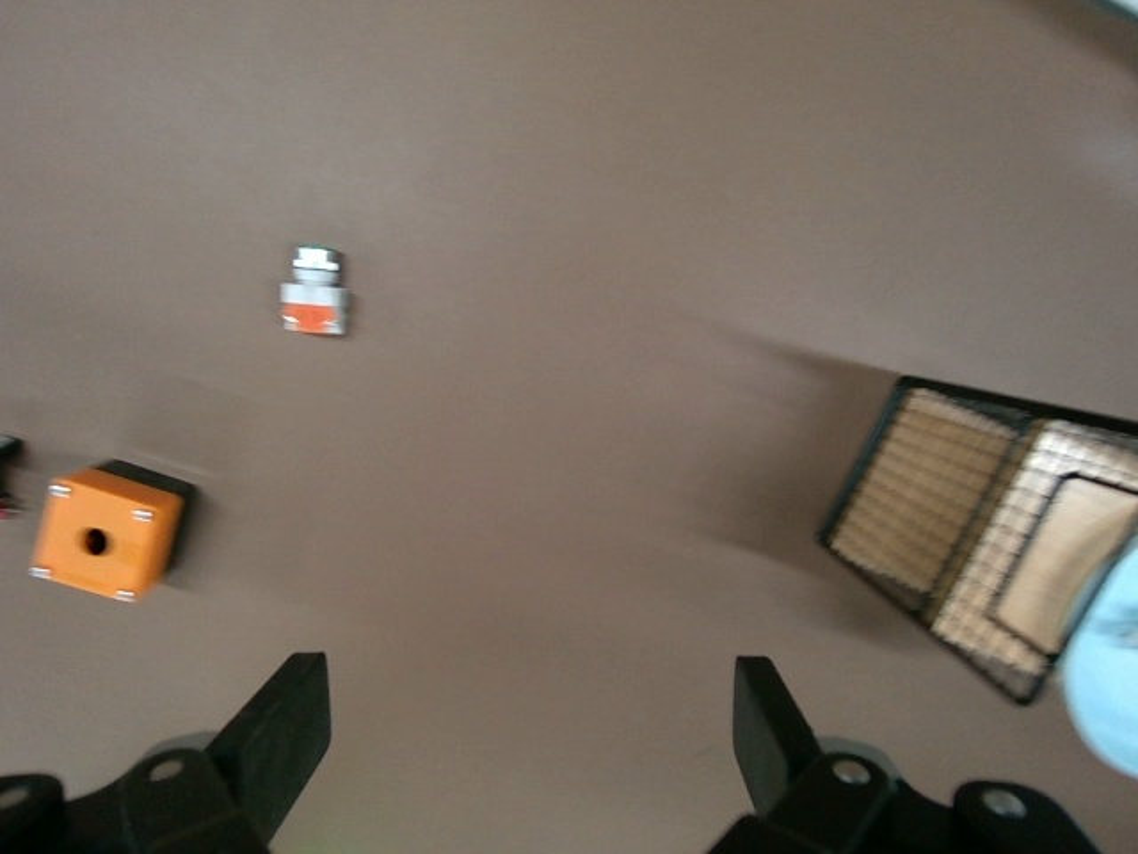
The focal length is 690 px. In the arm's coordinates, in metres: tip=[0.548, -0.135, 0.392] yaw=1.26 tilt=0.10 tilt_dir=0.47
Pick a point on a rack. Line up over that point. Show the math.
Rack: at (977, 536)
Going straight down, the gripper lands at: (526, 433)
Offset right in the image: about 0.279 m
Offset up in the image: about -0.048 m
Image right, in the arm's axes = (cos(yaw), sin(yaw)) = (cos(1.26), sin(1.26)) = (0.306, 0.952)
Image up, in the arm's axes = (-sin(yaw), cos(yaw)) = (-0.952, 0.306)
Move = offset right * image right + offset up * image up = 0.279 * (0.306, 0.952) + (-0.048) * (-0.952, 0.306) = (0.131, 0.251) m
Target = tip + move = (0.548, -0.135) + (0.131, 0.251) = (0.679, 0.116) m
Distance to move = sqrt(0.131^2 + 0.251^2) = 0.283 m
Lined up before the move (within 0.02 m)? 0.283 >= 0.02, so no
